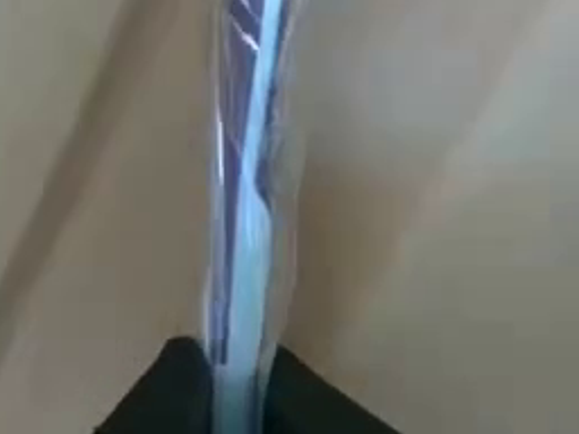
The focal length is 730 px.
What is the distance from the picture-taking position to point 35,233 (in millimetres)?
103

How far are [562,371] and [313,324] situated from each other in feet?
0.131

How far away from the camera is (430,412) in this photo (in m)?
0.120

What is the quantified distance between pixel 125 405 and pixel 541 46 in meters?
0.074

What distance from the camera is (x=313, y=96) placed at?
10.5 cm

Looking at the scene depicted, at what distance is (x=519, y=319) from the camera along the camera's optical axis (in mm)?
118

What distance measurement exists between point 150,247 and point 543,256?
0.058 metres

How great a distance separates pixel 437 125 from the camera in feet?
0.357

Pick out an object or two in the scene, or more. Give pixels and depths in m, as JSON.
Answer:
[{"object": "dark handle", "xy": [252, 102], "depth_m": 0.098}]

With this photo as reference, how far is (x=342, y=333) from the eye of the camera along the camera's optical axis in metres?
0.114

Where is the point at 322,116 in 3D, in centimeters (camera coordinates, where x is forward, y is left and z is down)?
(10.6, -0.4, -1.4)

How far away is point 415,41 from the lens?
0.346 ft

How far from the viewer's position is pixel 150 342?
0.110 m

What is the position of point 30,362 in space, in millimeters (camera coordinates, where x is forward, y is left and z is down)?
(107, 40, 22)

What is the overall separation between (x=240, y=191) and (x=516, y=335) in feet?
0.163
